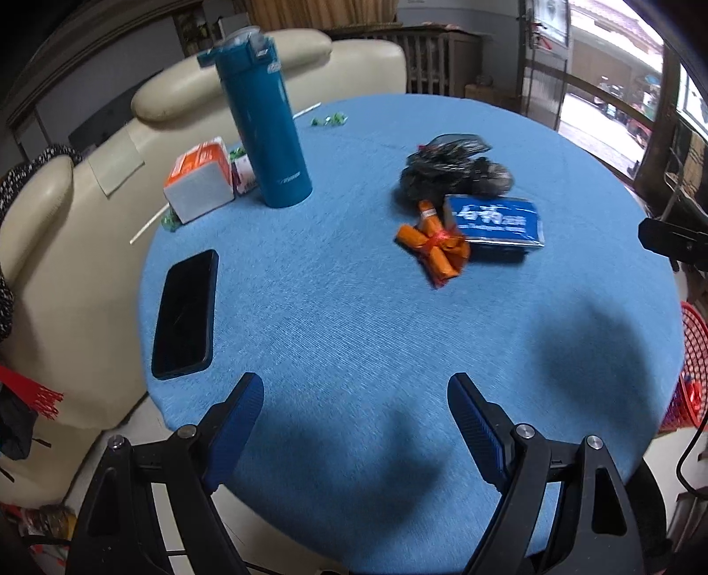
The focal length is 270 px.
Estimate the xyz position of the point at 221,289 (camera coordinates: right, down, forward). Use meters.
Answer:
(-0.135, -0.015, 0.255)

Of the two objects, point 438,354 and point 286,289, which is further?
point 286,289

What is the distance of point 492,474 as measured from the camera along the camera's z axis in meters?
0.07

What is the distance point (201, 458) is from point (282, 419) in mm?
120

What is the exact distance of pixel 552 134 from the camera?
418 millimetres

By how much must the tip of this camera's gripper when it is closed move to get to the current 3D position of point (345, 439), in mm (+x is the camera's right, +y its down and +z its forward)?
(-5, 56, 35)

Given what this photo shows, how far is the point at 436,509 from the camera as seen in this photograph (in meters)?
0.13

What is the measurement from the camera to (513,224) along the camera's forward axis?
20.5cm

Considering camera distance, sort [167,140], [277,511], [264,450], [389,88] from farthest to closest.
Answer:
[389,88], [167,140], [264,450], [277,511]

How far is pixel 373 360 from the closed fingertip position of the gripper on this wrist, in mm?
67

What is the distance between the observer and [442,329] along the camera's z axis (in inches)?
7.94

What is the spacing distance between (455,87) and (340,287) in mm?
2170

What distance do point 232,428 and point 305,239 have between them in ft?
0.73

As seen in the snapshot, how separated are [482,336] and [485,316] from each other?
19mm

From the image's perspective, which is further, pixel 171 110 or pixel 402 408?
pixel 171 110

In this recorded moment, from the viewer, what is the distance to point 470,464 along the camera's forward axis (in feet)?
0.47

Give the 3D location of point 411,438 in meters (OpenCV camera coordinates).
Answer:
(0.038, 0.089, 0.161)

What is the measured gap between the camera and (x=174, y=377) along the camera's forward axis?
20.3 cm

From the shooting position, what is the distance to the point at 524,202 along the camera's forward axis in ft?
0.69

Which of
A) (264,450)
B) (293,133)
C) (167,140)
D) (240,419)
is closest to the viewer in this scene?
(240,419)

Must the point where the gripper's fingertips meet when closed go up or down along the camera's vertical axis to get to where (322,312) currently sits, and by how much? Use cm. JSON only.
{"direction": "up", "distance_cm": 2.8}

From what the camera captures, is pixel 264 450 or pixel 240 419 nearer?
pixel 240 419

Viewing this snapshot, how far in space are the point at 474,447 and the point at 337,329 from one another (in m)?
0.15

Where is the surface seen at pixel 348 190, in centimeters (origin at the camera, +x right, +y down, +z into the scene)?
(-0.6, -14.1, 31.7)

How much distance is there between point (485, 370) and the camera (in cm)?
17.9

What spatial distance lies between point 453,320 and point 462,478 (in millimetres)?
121

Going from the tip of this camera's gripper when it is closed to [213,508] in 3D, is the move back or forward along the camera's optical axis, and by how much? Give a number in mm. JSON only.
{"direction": "back", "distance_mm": 84}
